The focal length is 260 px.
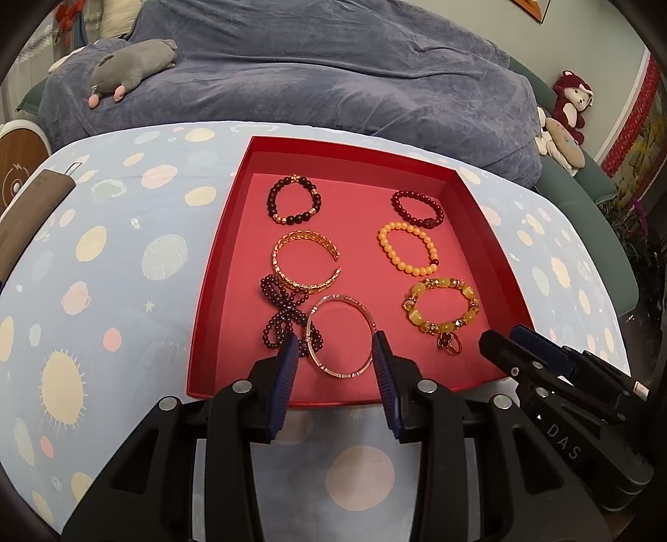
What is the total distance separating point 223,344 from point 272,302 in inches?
1.82

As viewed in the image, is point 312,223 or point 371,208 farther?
point 371,208

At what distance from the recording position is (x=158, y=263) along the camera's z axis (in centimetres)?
18.2

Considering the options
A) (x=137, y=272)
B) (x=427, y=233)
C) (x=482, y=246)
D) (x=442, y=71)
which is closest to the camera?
(x=137, y=272)

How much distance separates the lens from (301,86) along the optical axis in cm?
64.6

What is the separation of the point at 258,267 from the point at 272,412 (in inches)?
5.61

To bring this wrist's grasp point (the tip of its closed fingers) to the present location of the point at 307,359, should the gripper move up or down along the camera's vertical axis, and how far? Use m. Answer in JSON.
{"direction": "down", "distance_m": 0.025}

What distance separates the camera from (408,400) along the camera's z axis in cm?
7.5

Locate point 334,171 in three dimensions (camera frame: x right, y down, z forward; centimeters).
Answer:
(0.1, -11.2, 27.3)

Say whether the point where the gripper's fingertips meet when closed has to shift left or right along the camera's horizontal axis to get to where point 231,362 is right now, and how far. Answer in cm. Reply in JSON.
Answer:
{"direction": "left", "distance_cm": 6.7}

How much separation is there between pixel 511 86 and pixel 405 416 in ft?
5.018

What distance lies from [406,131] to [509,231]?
589 mm

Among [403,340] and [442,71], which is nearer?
[403,340]

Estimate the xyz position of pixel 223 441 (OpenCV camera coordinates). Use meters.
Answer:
(-0.029, 0.045, 0.053)

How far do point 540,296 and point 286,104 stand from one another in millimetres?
784

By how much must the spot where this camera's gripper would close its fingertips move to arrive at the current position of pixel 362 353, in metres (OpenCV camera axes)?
(0.021, 0.024, 0.047)

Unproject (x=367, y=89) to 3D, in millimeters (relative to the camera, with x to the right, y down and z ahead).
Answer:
(112, -611, 705)

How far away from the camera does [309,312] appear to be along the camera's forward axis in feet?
0.615

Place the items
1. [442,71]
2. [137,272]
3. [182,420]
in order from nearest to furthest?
[182,420]
[137,272]
[442,71]

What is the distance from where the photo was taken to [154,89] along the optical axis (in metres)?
0.538

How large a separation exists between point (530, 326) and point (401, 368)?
0.506 feet

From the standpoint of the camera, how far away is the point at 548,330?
23.0cm

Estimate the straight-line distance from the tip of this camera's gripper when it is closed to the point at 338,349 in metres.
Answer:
0.050

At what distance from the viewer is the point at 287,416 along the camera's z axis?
142mm

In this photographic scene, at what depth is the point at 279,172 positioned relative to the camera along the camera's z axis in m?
0.267

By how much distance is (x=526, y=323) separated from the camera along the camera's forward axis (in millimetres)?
168
